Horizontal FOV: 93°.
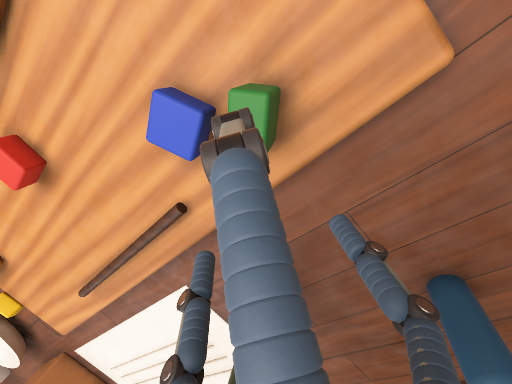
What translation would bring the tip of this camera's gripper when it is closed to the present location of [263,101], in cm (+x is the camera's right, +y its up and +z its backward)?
(0.3, 10.3, -6.7)

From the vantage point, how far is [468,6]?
0.798 ft

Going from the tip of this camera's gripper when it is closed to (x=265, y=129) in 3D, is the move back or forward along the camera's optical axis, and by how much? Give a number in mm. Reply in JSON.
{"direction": "forward", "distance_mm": 81}

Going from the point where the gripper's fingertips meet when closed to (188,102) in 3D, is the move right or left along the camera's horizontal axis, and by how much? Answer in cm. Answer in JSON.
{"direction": "left", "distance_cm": 8.8}

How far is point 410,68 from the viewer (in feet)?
0.846

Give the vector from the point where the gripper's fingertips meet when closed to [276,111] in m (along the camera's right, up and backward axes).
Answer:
(0.020, 0.110, -0.116)

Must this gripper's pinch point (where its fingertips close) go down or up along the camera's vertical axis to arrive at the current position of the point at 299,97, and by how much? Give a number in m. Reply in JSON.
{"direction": "up", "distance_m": 0.129}

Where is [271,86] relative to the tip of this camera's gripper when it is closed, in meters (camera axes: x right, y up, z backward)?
(0.013, 0.136, -0.107)

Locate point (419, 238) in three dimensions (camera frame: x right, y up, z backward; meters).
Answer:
(0.245, -0.070, -0.367)

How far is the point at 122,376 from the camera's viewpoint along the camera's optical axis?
34.87 inches

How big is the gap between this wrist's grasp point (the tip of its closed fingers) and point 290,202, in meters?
0.225

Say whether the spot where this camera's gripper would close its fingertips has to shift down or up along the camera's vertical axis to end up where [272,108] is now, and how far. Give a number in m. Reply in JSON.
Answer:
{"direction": "up", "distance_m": 0.103}

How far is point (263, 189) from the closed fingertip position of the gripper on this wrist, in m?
0.118

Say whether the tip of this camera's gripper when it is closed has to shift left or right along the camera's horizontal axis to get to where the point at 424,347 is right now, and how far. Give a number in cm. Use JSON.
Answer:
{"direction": "right", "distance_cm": 6.5}

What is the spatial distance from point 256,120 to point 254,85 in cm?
5.5

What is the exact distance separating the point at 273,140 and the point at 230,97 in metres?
0.083

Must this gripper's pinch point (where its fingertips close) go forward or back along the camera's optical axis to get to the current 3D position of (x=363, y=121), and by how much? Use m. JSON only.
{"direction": "forward", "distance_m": 0.118}

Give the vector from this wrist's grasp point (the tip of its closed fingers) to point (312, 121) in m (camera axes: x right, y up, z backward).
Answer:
(0.066, 0.102, -0.131)

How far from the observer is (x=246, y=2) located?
0.879 feet

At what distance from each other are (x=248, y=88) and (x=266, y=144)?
0.197 ft
